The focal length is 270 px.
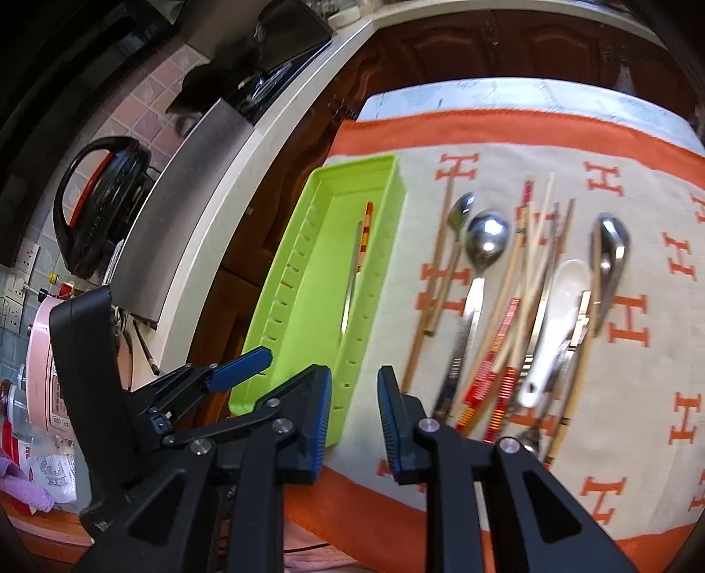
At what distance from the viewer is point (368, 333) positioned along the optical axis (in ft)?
0.808

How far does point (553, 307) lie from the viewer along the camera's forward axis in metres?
0.165

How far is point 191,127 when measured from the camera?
0.629 meters

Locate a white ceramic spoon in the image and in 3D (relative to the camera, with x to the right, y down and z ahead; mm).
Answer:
(555,325), at (151, 17, 160)

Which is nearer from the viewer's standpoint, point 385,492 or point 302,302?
point 385,492

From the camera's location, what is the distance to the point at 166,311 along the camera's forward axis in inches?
11.83

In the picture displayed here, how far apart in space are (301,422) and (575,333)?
19.8 cm

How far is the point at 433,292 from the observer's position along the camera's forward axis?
23.1 cm

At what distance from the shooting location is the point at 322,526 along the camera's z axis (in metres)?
0.197

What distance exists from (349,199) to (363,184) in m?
0.028

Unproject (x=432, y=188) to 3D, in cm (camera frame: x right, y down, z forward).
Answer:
(8.7, -12.7, 26.8)

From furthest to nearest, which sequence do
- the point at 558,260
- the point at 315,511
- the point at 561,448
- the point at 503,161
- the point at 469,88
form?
the point at 469,88 → the point at 503,161 → the point at 315,511 → the point at 558,260 → the point at 561,448

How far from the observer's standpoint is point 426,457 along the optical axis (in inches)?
2.71

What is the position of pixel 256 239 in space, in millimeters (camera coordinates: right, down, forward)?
(-149, -99, 389)

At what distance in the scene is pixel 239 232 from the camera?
36.0cm

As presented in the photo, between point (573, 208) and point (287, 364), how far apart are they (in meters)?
0.338

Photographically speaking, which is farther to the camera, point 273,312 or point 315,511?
point 273,312

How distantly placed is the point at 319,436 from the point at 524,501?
6.4cm

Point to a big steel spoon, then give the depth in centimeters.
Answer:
(477, 265), 21.7 centimeters
